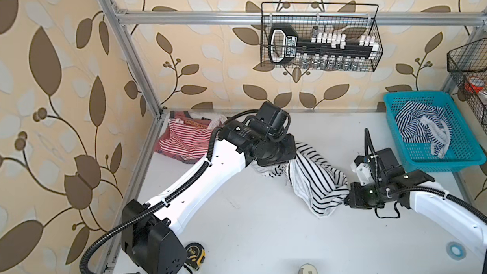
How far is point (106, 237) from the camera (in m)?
0.40
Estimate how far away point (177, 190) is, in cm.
47.3
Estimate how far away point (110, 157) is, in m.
0.95
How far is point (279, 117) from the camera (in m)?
0.62
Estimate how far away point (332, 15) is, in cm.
90.9
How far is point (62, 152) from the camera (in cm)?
73.7
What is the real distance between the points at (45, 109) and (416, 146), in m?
1.17
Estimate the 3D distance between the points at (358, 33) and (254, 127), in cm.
57.1
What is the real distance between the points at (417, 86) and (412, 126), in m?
0.17
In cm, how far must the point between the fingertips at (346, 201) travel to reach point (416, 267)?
31.6
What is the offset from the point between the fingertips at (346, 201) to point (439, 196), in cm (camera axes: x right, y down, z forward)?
10.9, -7.5, -30.6
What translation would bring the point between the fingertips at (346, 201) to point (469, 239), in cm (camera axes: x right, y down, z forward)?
11.8, -1.8, -38.0
